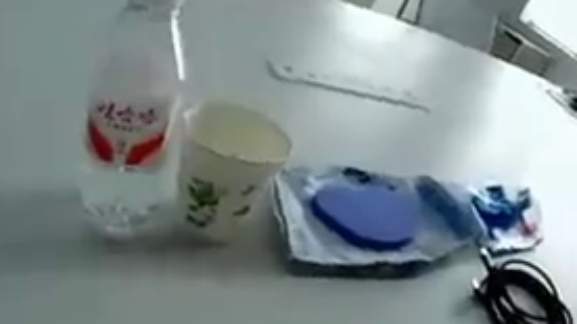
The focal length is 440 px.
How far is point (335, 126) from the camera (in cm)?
52.7
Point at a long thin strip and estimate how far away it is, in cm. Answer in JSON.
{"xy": [345, 86], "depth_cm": 64.4}
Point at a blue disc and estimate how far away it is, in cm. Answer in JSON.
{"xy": [366, 216], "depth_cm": 37.8}
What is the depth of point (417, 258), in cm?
36.0
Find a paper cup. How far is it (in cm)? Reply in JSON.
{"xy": [226, 164], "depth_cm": 26.5}
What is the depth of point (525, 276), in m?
0.39
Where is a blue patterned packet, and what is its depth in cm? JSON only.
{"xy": [500, 207], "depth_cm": 46.8}
